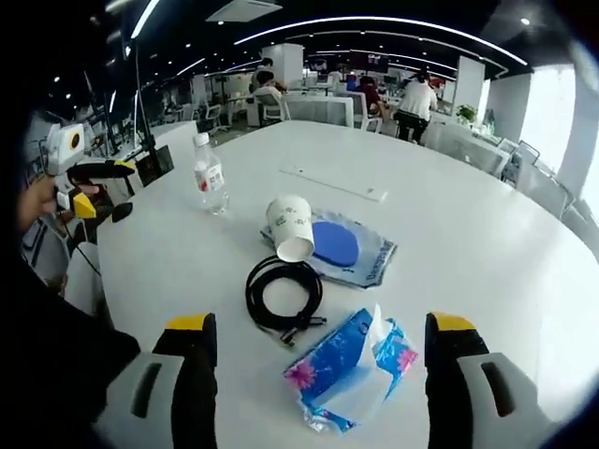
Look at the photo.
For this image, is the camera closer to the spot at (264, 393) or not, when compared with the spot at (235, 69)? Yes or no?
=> yes
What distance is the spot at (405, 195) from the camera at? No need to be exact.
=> 48 cm
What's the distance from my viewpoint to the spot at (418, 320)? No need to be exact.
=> 24 cm
